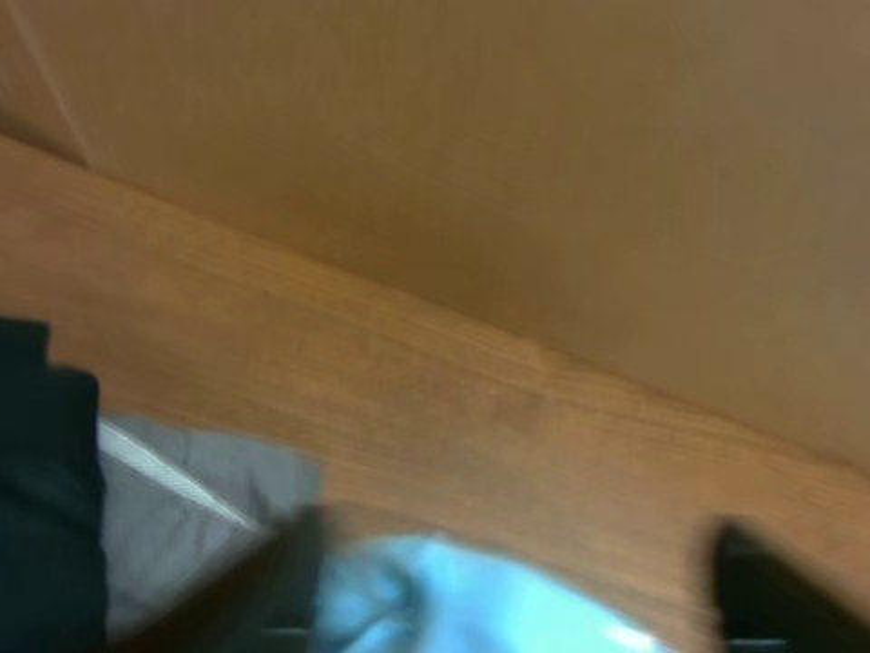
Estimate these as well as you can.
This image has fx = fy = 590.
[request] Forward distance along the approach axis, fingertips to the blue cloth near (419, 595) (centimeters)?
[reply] about 17.1 cm
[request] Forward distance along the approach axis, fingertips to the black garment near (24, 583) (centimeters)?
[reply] about 8.0 cm
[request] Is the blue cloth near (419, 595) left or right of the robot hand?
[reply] left
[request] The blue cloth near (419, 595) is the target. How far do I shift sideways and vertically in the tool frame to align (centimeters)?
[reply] 6.2 cm to the left / 22.2 cm down
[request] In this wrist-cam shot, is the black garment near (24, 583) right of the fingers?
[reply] no
